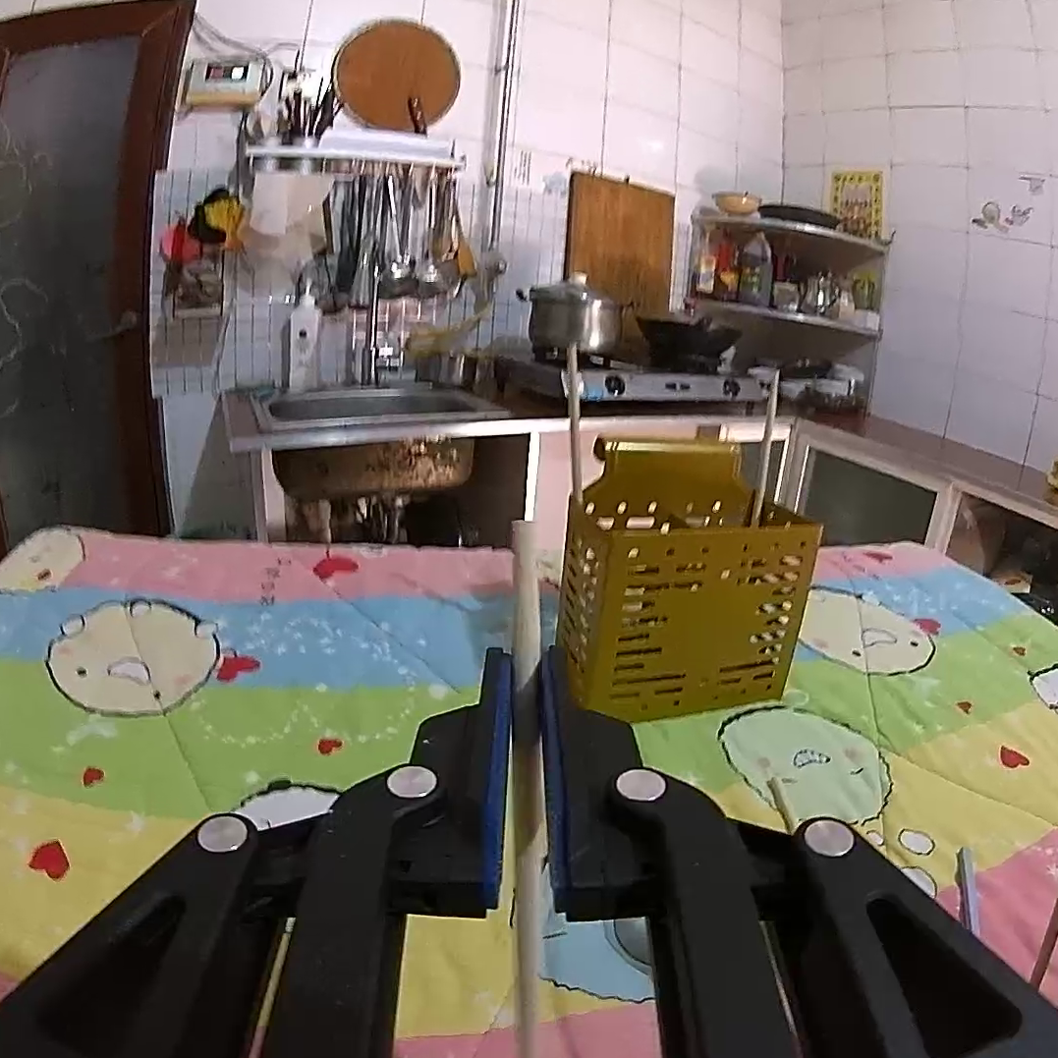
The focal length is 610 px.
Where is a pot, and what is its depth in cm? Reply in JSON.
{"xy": [572, 319], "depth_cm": 144.2}
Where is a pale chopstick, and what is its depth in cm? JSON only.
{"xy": [525, 600], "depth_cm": 13.3}
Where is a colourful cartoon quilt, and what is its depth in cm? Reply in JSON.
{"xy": [151, 735], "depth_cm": 29.4}
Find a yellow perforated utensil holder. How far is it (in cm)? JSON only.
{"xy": [687, 620], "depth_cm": 35.0}
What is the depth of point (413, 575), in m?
0.516
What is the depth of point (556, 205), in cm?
170.9
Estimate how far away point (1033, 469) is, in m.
1.449
